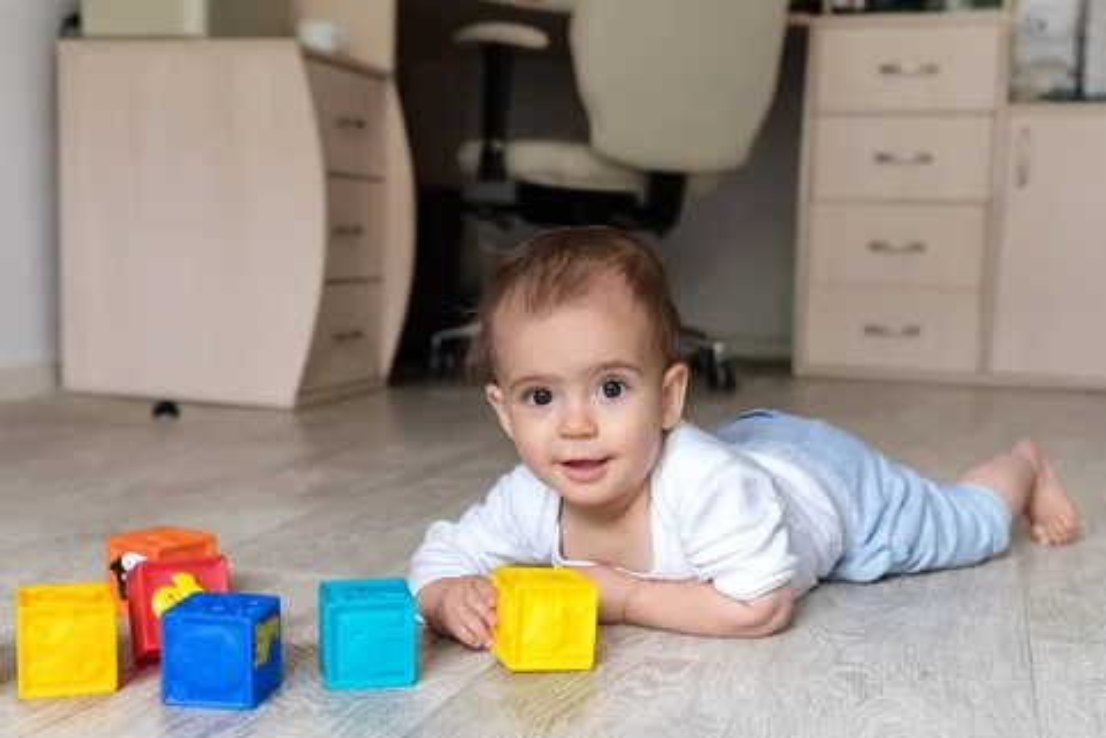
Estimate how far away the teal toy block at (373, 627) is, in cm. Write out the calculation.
Edges: (365, 579), (365, 689)
Real size ≈ 7.2 cm
Apparent size = 689 − 579 = 110 px
Focal length ≈ 1410 px
Distance from the camera = focal length × real size ÷ apparent size = 1410 × 7.2 ÷ 110 = 92.3 cm
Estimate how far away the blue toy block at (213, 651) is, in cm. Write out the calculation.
Edges: (160, 651), (281, 651)
Real size ≈ 7.6 cm
Apparent size = 281 − 160 = 121 px
Distance from the camera = focal length × real size ÷ apparent size = 1410 × 7.6 ÷ 121 = 88.6 cm
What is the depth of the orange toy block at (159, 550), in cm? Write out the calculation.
Edges: (114, 599), (212, 534)
Real size ≈ 9.2 cm
Apparent size = √((212 − 114)² + (599 − 534)²) = 118 px
Distance from the camera = focal length × real size ÷ apparent size = 1410 × 9.2 ÷ 118 = 109.9 cm
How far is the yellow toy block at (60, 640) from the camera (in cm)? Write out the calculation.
Edges: (66, 583), (66, 697)
Real size ≈ 7.2 cm
Apparent size = 697 − 583 = 114 px
Distance from the camera = focal length × real size ÷ apparent size = 1410 × 7.2 ÷ 114 = 89.1 cm
